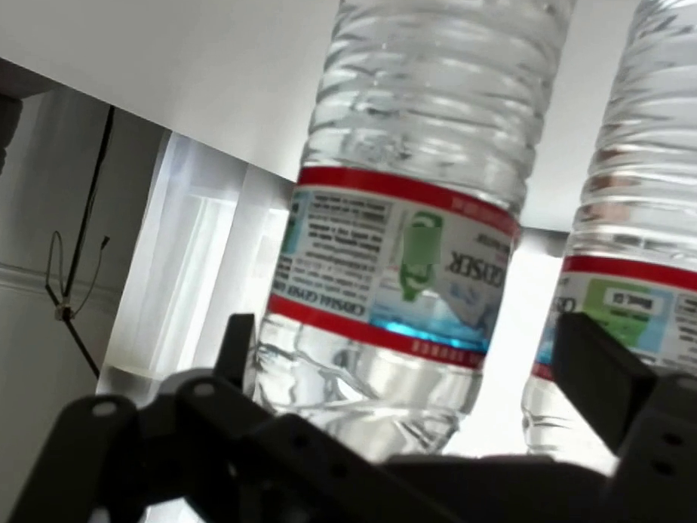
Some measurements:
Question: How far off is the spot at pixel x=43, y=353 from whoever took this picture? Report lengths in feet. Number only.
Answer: 7.1

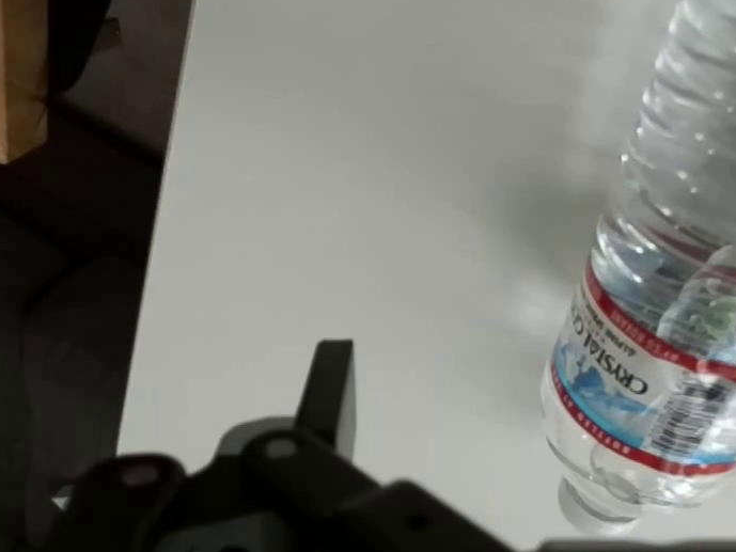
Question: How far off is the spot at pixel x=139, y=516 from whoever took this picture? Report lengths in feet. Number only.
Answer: 0.3

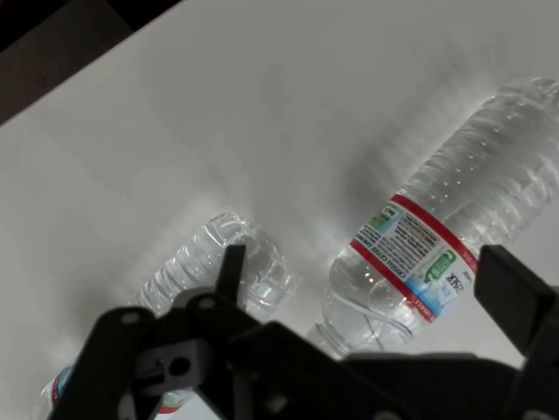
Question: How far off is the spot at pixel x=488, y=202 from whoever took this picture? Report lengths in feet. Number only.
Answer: 0.7

